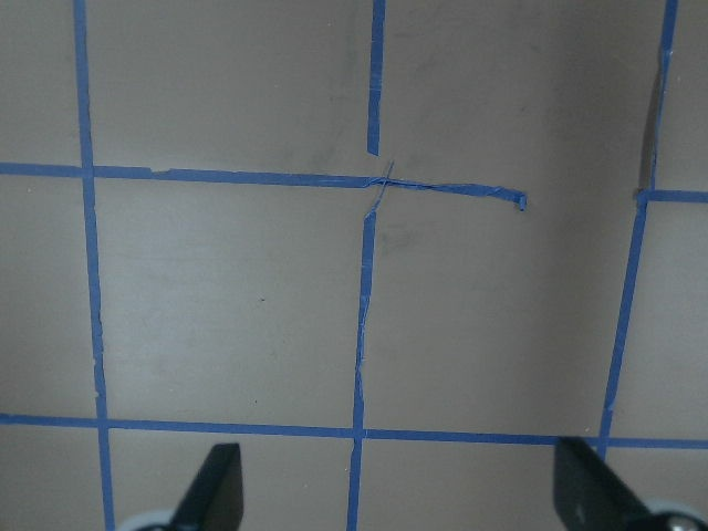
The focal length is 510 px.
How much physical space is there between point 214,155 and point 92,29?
0.137m

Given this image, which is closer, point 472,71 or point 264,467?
point 472,71

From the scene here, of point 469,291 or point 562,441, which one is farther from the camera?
point 469,291

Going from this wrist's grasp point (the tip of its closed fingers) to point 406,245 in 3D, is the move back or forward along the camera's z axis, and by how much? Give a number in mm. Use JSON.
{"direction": "forward", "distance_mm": 299}

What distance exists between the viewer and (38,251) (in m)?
0.459

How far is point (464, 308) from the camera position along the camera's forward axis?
1.547ft

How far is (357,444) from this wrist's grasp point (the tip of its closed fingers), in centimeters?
36.0

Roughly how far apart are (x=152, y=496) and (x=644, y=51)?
60.8 cm

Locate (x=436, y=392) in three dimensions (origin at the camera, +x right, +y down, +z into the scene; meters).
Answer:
(0.076, 0.120, 0.489)

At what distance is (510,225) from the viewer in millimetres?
455

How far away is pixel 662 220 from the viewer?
1.490ft

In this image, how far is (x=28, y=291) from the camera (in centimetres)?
46.8

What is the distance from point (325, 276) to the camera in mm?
465

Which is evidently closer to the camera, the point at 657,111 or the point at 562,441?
the point at 562,441

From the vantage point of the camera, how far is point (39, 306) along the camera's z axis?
471 mm

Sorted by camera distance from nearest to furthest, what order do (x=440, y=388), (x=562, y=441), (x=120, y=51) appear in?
(x=562, y=441) < (x=120, y=51) < (x=440, y=388)

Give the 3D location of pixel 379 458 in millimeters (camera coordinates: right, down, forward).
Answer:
(23, 189, 504)

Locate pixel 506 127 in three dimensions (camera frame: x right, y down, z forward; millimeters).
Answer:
(127, -117, 437)

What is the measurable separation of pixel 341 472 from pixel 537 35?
0.434 metres

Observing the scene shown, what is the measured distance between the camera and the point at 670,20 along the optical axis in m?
0.418

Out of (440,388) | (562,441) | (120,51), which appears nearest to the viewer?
(562,441)

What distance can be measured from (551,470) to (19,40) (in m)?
0.614

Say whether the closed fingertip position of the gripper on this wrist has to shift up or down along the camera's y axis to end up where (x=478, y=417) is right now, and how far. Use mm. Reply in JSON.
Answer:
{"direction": "down", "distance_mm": 89}

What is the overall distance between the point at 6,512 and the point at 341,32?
22.34 inches

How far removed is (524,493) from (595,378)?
0.137m

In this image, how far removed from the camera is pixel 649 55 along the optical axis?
424 millimetres

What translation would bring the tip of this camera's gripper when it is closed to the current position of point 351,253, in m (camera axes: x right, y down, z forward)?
(-0.016, -0.068, 0.300)
